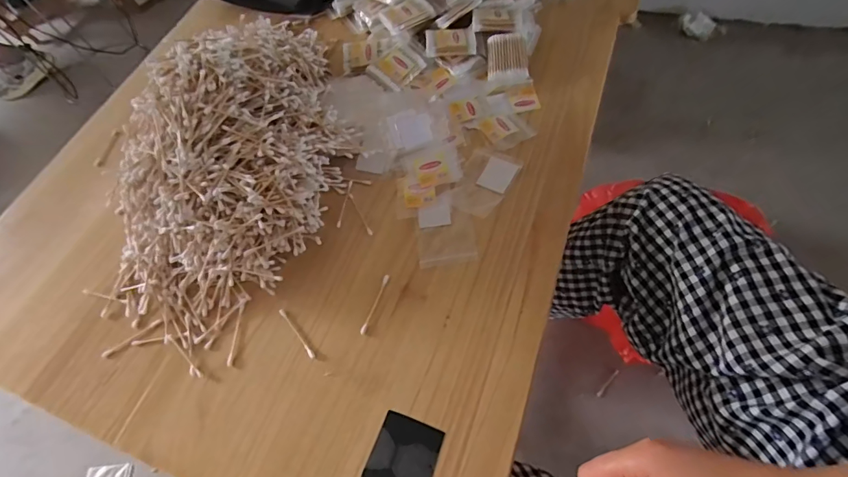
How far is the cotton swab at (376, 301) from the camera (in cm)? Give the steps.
Opposite edges: (387, 274), (361, 335)
Real size ≈ 7.3 cm
Size in the image = √((387 − 361)² + (335 − 274)²) = 66 px
Focal length ≈ 420 px
Depth = focal length × real size / size in the image = 420 × 7.3 / 66 = 46.5 cm
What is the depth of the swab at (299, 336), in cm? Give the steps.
Opposite edges: (281, 309), (315, 359)
Real size ≈ 6.7 cm
Size in the image = √((315 − 281)² + (359 − 309)²) = 60 px
Depth = focal length × real size / size in the image = 420 × 6.7 / 60 = 46.9 cm
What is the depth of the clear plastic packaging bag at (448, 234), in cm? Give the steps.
Opposite edges: (447, 190), (447, 263)
Real size ≈ 8.7 cm
Size in the image = 263 − 190 = 73 px
Depth = focal length × real size / size in the image = 420 × 8.7 / 73 = 50.1 cm
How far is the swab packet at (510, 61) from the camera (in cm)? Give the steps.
Opposite edges: (508, 33), (508, 87)
Real size ≈ 7.7 cm
Size in the image = 87 − 33 = 54 px
Depth = focal length × real size / size in the image = 420 × 7.7 / 54 = 59.9 cm
